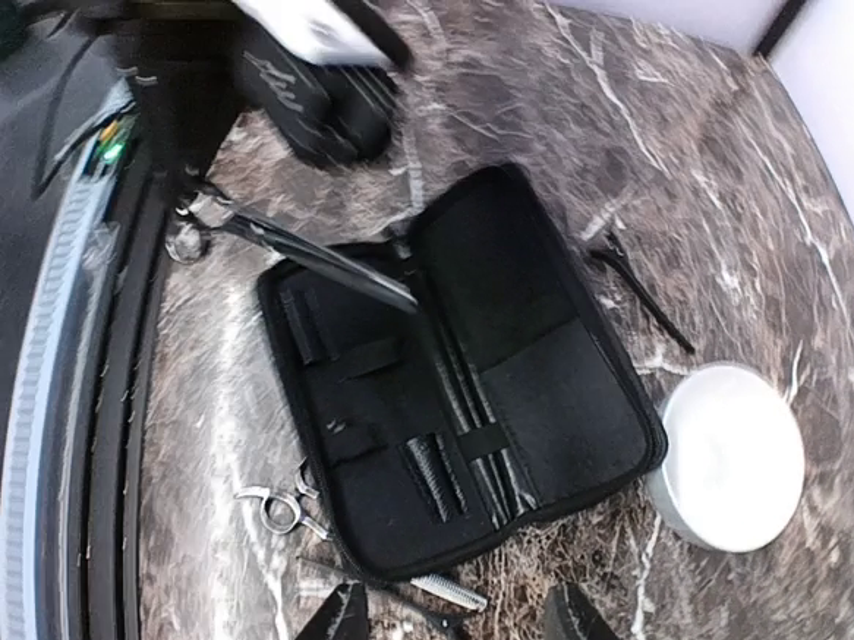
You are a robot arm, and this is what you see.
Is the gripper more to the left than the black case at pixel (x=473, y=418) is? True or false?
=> True
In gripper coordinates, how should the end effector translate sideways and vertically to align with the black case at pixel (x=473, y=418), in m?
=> Move 0.010 m to the right and 0.085 m down.
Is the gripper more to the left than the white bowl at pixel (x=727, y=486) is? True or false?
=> True
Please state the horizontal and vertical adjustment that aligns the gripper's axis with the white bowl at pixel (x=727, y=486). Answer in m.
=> To center the white bowl at pixel (x=727, y=486) on the tool axis, the gripper moves 0.161 m to the right and 0.098 m down.
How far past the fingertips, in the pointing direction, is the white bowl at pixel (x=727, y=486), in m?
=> Estimated 0.141 m.
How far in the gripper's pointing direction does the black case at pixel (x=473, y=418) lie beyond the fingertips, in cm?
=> Approx. 20.3 cm.
